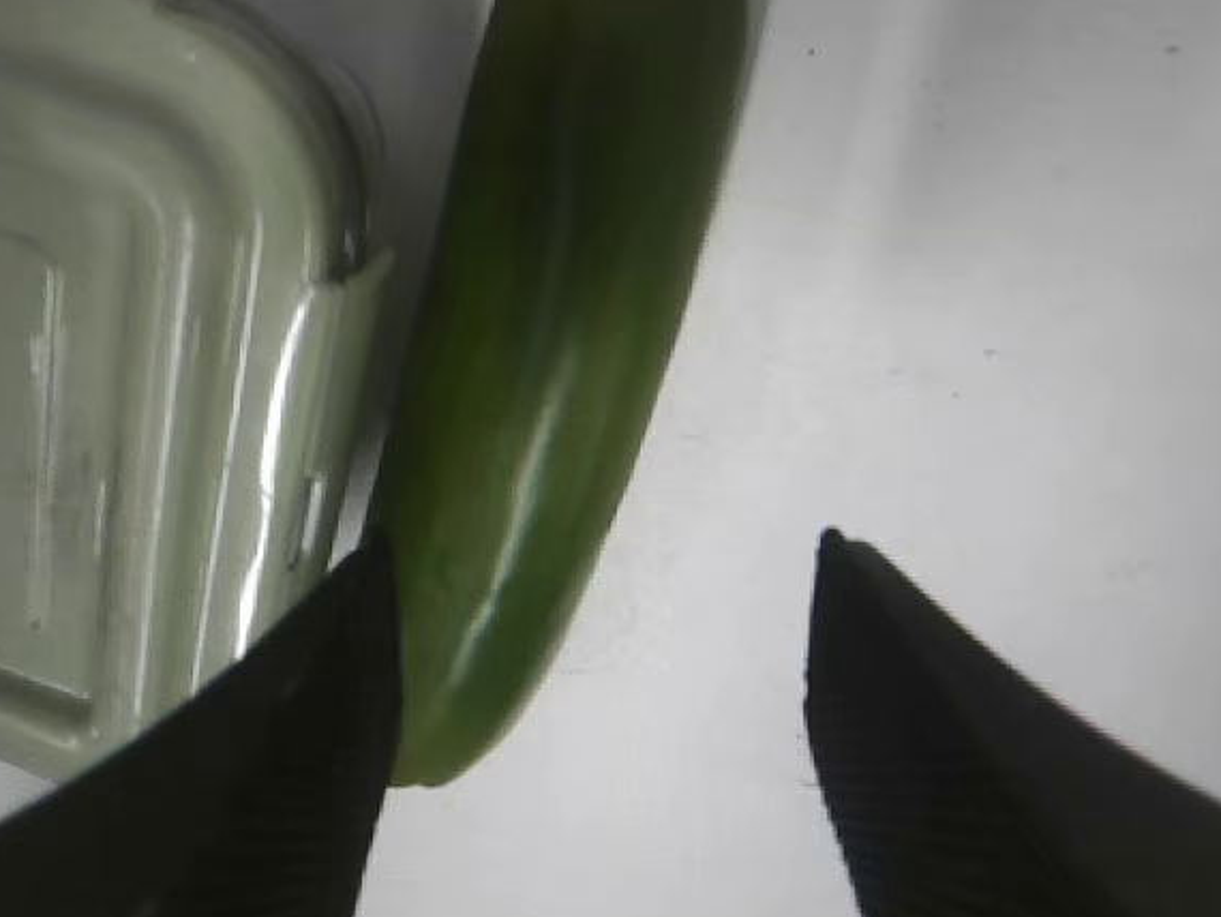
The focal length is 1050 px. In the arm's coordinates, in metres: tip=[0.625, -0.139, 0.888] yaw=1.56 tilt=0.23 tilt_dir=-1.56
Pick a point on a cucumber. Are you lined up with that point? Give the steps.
Cucumber: pixel (564, 348)
Spot straight below the gripper: (699, 341)
Offset right in the picture ≈ -0.016 m
Offset up in the picture ≈ 0.013 m
Picture right, in the arm's axes = (cos(yaw), sin(yaw)) = (cos(1.56), sin(1.56)) = (0.011, 1.000)
Picture up, in the arm's axes = (-sin(yaw), cos(yaw)) = (-1.000, 0.011)
Move = offset right * picture right + offset up * picture up = -0.016 * (0.011, 1.000) + 0.013 * (-1.000, 0.011) = (-0.013, -0.016) m
New position = tip + move = (0.625, -0.139) + (-0.013, -0.016) = (0.612, -0.155) m
Length of the move = sqrt((-0.013)^2 + (-0.016)^2) = 0.021 m
Lined up (within 0.02 m)? 0.021 >= 0.02, so no
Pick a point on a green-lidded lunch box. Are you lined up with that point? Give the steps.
Green-lidded lunch box: pixel (112, 348)
Spot straight below the gripper: (699, 341)
Offset right in the picture ≈ -0.078 m
Offset up in the picture ≈ 0.015 m
Picture right, in the arm's axes = (cos(yaw), sin(yaw)) = (cos(1.56), sin(1.56)) = (0.011, 1.000)
Picture up, in the arm's axes = (-sin(yaw), cos(yaw)) = (-1.000, 0.011)
Move = offset right * picture right + offset up * picture up = -0.078 * (0.011, 1.000) + 0.015 * (-1.000, 0.011) = (-0.016, -0.078) m
New position = tip + move = (0.625, -0.139) + (-0.016, -0.078) = (0.609, -0.217) m
Length of the move = sqrt((-0.016)^2 + (-0.078)^2) = 0.080 m
Lined up (within 0.02 m)? 0.080 >= 0.02, so no
